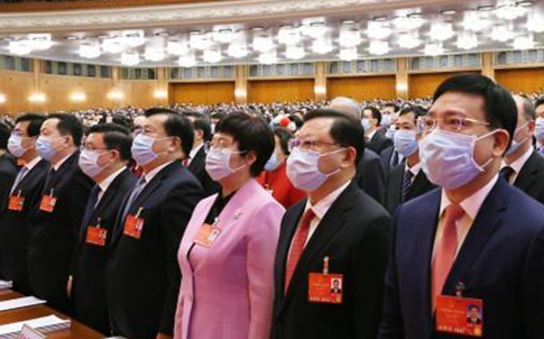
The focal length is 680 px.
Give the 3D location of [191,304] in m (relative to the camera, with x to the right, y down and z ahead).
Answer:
(-0.28, 0.49, 2.54)

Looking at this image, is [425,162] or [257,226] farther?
[257,226]

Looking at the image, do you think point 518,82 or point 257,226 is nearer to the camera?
point 257,226

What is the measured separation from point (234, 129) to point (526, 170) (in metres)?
1.37

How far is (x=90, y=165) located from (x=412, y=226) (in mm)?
2264

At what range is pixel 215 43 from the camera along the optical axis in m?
22.2

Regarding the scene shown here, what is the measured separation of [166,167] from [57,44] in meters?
22.1

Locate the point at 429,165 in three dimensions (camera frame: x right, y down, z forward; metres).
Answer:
(0.35, -0.01, 1.50)

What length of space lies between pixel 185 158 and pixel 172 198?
1.73 feet

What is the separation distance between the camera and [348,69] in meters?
27.0

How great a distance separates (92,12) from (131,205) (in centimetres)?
2018

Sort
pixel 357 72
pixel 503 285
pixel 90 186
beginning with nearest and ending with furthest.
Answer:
pixel 503 285
pixel 90 186
pixel 357 72

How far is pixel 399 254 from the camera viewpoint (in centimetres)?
160

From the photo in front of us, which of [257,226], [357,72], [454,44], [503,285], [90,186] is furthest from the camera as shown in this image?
[357,72]

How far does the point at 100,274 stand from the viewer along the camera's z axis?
3.32 m

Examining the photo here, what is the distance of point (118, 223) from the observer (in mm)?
3160

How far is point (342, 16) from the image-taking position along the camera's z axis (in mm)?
19694

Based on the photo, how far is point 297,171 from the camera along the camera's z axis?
2.08 m

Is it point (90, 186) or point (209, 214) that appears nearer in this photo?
point (209, 214)

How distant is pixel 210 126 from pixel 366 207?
3859 millimetres

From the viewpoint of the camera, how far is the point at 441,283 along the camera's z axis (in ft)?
4.86

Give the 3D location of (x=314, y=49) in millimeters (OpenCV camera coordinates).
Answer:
(1558, -4074, 23863)

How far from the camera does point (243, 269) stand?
244 cm
